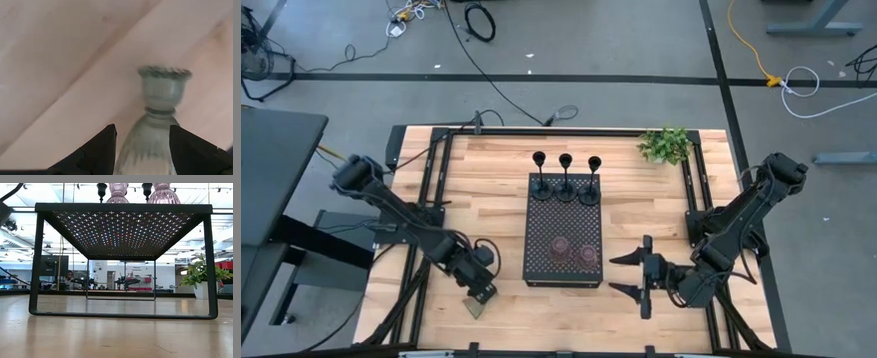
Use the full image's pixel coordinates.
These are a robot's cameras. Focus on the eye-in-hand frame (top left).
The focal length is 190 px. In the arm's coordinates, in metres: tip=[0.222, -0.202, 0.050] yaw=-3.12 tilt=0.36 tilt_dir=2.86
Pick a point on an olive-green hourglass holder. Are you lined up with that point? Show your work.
Olive-green hourglass holder: at (154, 140)
Where the gripper would land: (117, 98)
Offset right in the picture: about 0.014 m
Offset up in the picture: about -0.015 m
Picture right, in the arm's axes = (cos(yaw), sin(yaw)) = (cos(-3.12), sin(-3.12)) = (-1.000, -0.022)
Picture up, in the arm's axes = (-sin(yaw), cos(yaw)) = (0.022, -1.000)
Move = offset right * picture right + offset up * picture up = 0.014 * (-1.000, -0.022) + (-0.015) * (0.022, -1.000) = (-0.014, 0.015) m
New position = tip + move = (0.222, -0.202) + (-0.014, 0.015) = (0.208, -0.187) m
Distance to move = sqrt((-0.014)^2 + 0.015^2) = 0.021 m
Lined up (within 0.02 m)? 0.021 >= 0.02, so no
